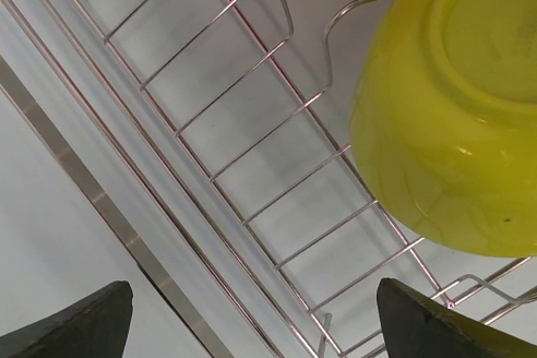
Going 4 centimeters along the direction the fingers point: short of the yellow bowl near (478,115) still? (yes/no)
no
Should the hand be moved left or right to match up with the yellow bowl?
right
